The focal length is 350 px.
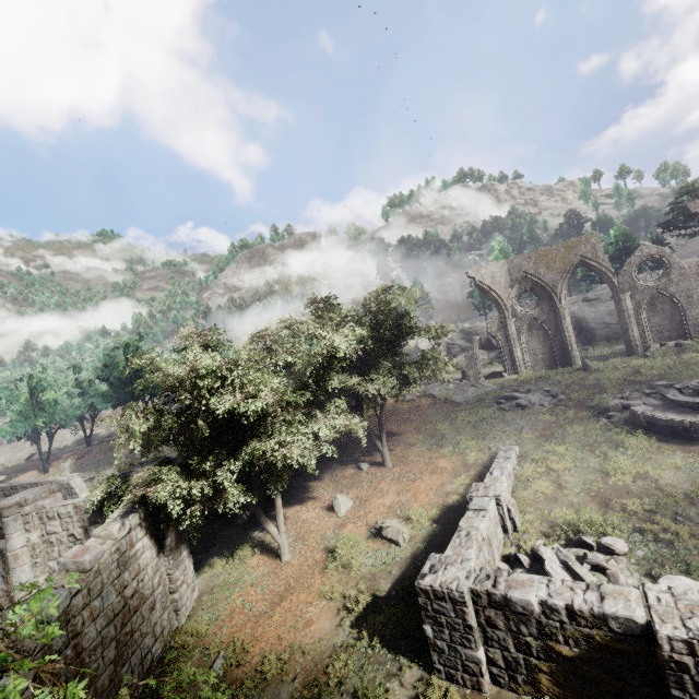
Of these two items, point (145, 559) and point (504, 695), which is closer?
point (504, 695)

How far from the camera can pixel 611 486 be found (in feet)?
43.9

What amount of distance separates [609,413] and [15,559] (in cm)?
2619

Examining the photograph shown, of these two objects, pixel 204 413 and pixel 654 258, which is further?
pixel 654 258

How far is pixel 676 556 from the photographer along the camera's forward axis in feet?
32.3

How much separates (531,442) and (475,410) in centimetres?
619

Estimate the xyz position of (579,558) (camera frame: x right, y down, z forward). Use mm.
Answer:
(6856, 6237, 10422)

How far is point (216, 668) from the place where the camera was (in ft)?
34.3

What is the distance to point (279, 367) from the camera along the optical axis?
1512 cm

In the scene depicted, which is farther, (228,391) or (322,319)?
(322,319)

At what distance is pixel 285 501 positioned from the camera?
1886 cm

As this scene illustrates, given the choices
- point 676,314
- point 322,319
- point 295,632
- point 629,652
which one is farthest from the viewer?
point 676,314

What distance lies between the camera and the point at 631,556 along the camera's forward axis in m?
10.4

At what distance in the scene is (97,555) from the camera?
999cm

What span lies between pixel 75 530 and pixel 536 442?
20.5 meters

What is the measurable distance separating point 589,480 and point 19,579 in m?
21.9

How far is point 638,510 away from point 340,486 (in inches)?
498

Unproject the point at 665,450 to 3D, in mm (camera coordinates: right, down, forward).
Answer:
(13040, 4167, 14414)

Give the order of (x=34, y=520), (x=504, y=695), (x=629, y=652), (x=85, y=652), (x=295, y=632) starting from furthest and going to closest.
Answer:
(x=34, y=520), (x=295, y=632), (x=85, y=652), (x=504, y=695), (x=629, y=652)

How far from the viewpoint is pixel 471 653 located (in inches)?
322

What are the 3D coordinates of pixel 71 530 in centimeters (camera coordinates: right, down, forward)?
(-1047, 681, 1316)

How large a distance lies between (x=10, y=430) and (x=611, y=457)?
150 feet

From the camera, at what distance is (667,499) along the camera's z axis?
11938mm
